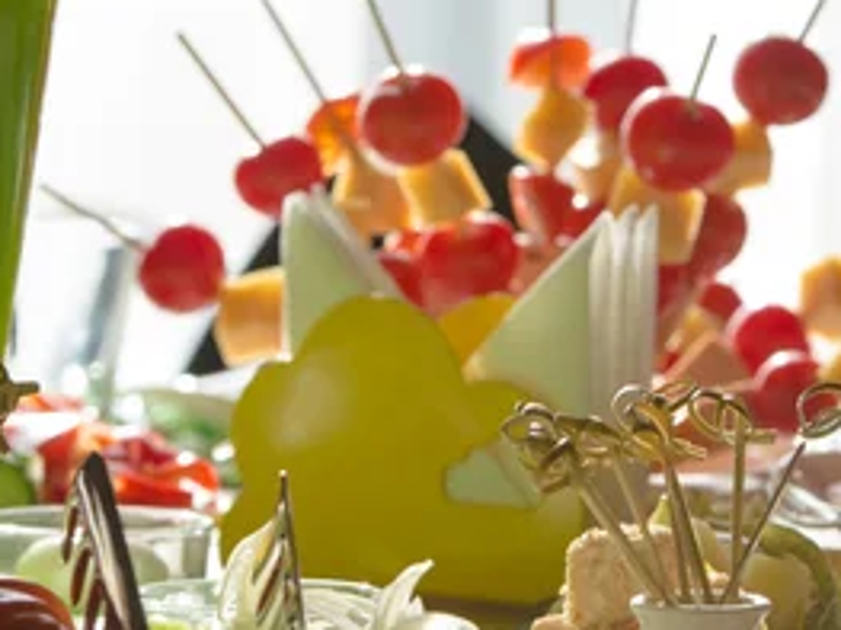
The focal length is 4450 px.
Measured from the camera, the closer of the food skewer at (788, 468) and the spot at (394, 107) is the food skewer at (788, 468).
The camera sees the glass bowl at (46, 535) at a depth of 1.67 meters.
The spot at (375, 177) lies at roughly 2.29 meters from the camera.
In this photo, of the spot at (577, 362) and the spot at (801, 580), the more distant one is the spot at (577, 362).
